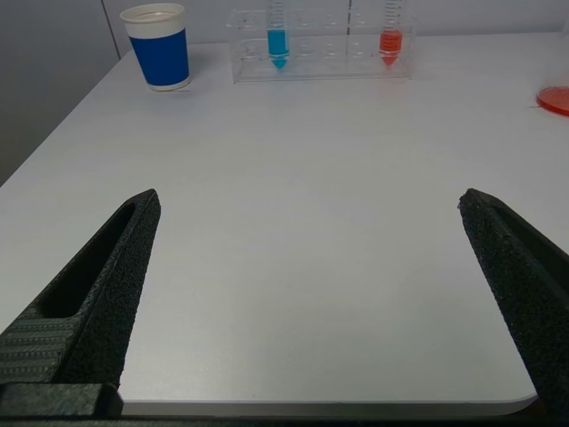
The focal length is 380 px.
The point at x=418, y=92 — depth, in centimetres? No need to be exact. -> Approximately 48 cm.
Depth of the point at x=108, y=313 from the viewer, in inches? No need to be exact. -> Approximately 3 in.
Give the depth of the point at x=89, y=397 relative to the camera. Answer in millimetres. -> Approximately 60 mm.
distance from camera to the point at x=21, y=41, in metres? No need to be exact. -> Approximately 0.66 m.
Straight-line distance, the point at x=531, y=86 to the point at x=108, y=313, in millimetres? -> Approximately 561 mm.
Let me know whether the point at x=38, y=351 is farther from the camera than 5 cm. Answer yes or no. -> Yes.
